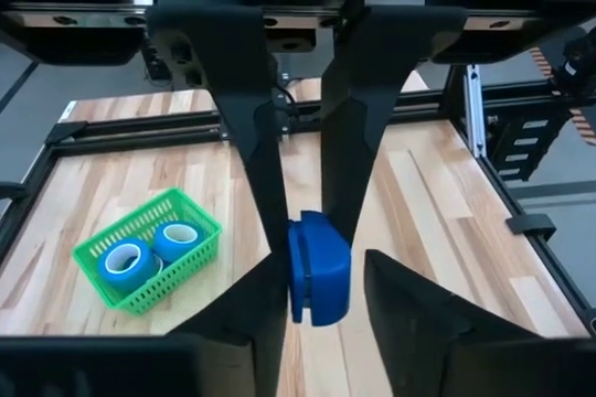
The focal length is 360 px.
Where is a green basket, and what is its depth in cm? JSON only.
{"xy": [169, 207], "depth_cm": 50.0}
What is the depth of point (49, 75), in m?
2.594
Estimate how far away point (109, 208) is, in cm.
55.2
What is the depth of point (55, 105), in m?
2.323
